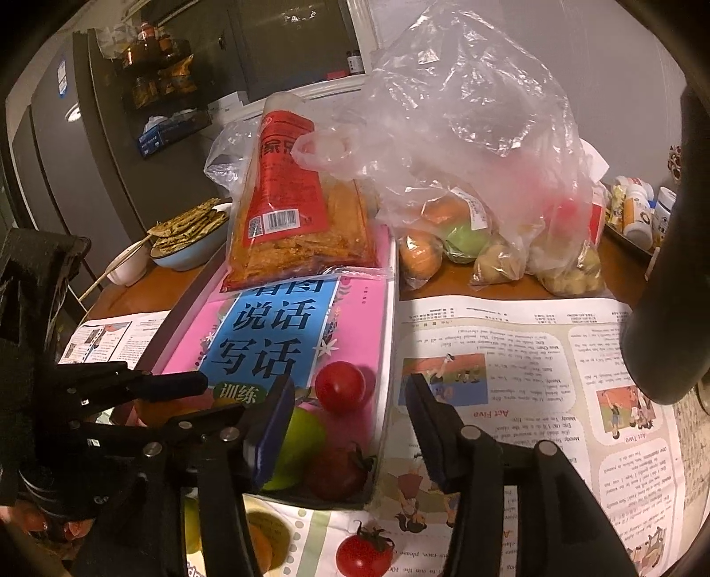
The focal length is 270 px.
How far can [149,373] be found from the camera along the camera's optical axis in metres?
0.14

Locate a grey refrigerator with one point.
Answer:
(67, 146)

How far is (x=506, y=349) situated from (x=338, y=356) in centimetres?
13.0

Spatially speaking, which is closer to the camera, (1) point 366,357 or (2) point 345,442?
(2) point 345,442

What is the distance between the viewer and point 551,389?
0.493 feet

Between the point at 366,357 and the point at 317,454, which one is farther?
the point at 366,357

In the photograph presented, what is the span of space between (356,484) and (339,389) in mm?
58

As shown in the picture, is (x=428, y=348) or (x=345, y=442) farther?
(x=428, y=348)

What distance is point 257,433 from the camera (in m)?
0.07

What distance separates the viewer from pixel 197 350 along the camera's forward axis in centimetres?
23.5

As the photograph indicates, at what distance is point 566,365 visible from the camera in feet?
0.52

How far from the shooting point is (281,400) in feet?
0.32

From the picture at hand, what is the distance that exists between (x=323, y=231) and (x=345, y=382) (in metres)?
0.16

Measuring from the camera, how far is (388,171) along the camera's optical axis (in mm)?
217

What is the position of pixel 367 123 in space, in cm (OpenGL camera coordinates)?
(1.4, 17.3, -21.0)

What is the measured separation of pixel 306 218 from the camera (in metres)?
0.25

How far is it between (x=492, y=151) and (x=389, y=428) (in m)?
0.20

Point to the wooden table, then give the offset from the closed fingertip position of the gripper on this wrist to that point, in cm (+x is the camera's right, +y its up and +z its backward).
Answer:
(134, 298), offset (-40.0, 5.8, -25.0)

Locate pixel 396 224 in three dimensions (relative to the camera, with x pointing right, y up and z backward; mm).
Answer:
(42, 83, -253)
